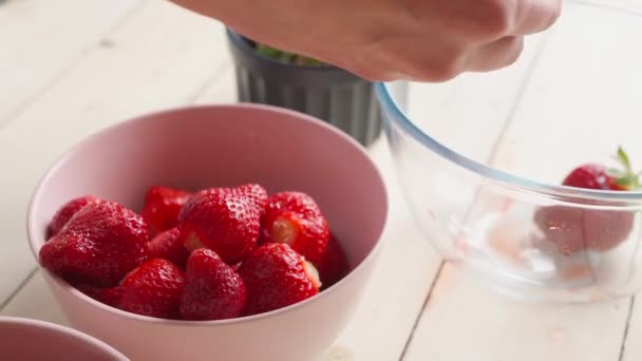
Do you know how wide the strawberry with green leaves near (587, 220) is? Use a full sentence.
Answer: The span of the strawberry with green leaves near (587, 220) from edge to edge is 3.6 centimetres.
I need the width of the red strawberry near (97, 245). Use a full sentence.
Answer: Measured across, the red strawberry near (97, 245) comes to 3.5 centimetres.
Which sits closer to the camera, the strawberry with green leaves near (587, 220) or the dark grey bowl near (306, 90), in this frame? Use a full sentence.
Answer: Of the strawberry with green leaves near (587, 220) and the dark grey bowl near (306, 90), nearest the camera position is the strawberry with green leaves.
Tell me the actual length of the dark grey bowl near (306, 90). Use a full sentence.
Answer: Tip to tip, the dark grey bowl near (306, 90) measures about 8.3 centimetres.
